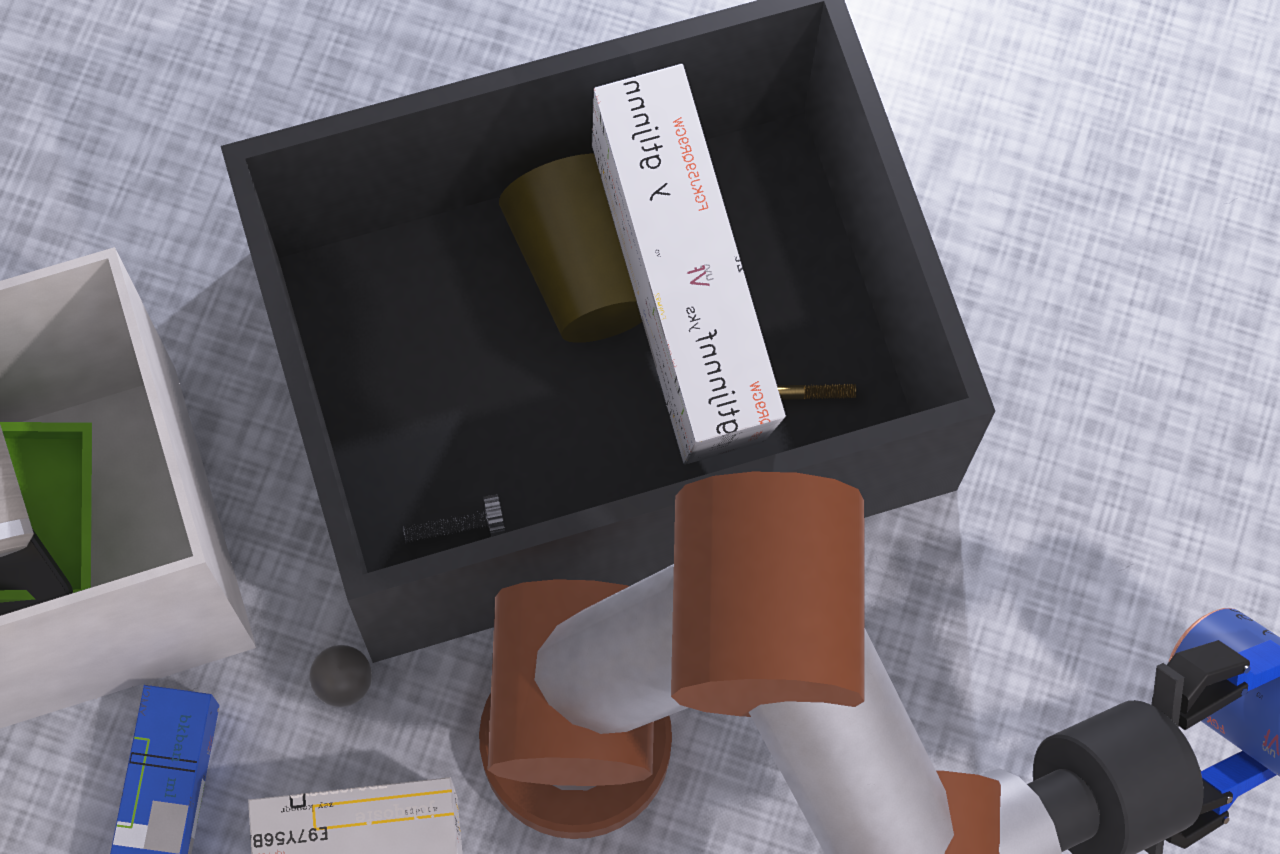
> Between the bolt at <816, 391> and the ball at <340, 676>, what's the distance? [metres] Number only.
0.37
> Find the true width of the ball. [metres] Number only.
0.04
